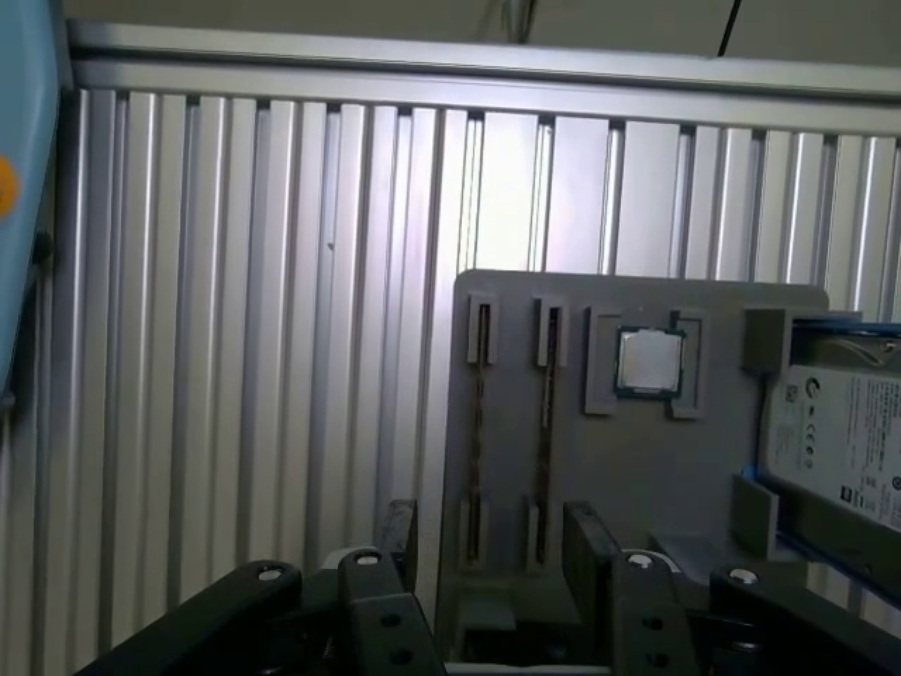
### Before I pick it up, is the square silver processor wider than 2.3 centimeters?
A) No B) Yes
B

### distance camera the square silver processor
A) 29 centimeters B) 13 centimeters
A

